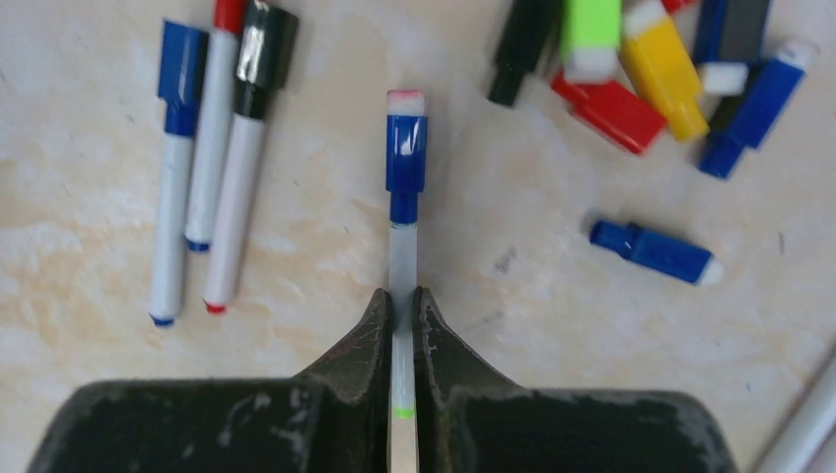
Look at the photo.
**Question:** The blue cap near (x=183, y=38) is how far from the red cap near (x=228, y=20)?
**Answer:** Approx. 14 mm.

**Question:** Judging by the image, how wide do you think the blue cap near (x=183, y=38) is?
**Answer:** Approx. 12 mm.

